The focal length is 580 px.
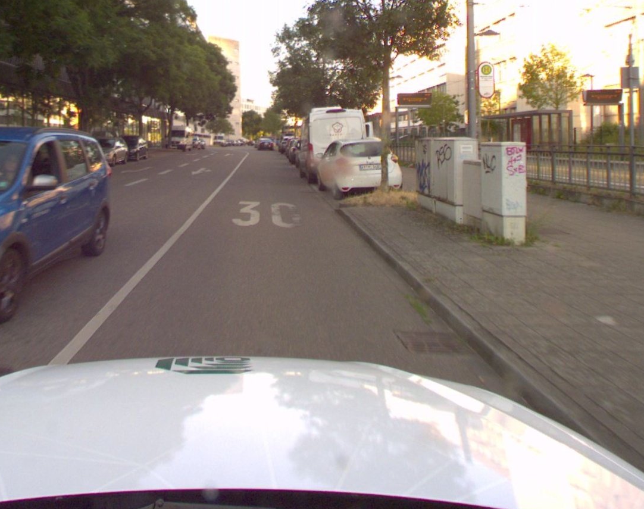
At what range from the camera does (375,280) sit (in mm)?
7108

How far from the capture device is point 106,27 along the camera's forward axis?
1489 centimetres

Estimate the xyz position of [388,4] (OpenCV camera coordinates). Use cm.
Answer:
(153, -577, 1343)

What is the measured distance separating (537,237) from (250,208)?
6.33 metres

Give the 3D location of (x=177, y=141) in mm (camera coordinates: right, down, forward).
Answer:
(-13883, -10324, 52971)

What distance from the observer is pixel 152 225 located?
10.5 m

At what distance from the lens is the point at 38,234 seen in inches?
203

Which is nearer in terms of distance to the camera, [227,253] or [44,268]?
[44,268]

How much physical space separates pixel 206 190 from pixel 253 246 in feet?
31.2

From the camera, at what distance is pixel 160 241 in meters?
8.83

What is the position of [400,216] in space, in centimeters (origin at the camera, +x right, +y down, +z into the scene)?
(133, -74, 1140)

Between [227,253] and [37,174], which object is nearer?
[37,174]

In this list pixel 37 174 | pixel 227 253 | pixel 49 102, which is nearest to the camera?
pixel 37 174

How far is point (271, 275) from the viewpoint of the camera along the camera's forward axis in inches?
276

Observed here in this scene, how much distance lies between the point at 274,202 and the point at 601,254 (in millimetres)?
8284

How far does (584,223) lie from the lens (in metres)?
10.8

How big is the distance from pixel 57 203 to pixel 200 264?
2277 mm

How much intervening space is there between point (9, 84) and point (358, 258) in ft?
77.3

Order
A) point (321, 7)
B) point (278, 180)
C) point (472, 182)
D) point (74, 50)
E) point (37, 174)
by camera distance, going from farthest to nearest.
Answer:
point (278, 180) → point (74, 50) → point (321, 7) → point (472, 182) → point (37, 174)

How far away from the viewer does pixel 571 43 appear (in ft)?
158

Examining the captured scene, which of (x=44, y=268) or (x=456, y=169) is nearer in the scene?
(x=44, y=268)

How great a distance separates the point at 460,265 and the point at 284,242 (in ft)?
9.03

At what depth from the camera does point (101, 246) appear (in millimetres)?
7373
